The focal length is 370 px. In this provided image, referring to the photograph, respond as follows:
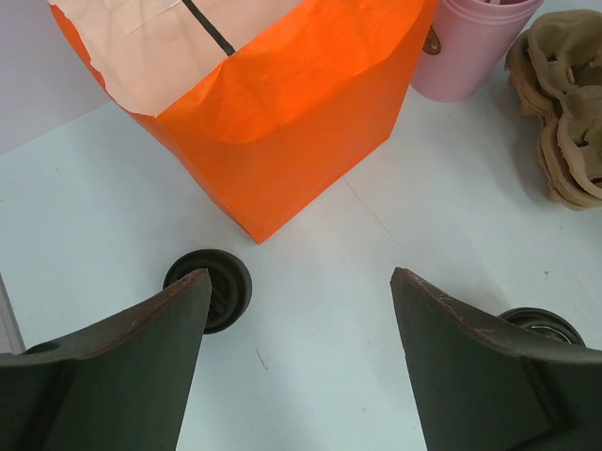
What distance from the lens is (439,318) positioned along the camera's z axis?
9.8 cm

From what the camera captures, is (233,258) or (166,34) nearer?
(166,34)

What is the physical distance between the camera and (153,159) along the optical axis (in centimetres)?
46.2

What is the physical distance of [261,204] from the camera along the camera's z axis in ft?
1.07

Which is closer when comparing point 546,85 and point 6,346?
point 546,85

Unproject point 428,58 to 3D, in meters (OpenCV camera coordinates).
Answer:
(0.139, -0.190, 0.409)

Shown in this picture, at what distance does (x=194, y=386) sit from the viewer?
410 millimetres

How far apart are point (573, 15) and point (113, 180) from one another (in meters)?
0.56

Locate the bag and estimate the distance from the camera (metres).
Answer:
(283, 113), 0.226 metres

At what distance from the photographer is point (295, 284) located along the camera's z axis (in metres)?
0.43

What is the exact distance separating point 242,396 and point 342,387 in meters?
0.11

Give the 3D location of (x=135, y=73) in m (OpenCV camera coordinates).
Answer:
(-0.127, -0.116, 0.274)

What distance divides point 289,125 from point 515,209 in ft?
1.08

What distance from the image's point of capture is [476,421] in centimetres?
7.9

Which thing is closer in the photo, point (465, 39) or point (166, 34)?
point (166, 34)

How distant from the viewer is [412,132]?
457 mm

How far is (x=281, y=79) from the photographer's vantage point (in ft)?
0.70
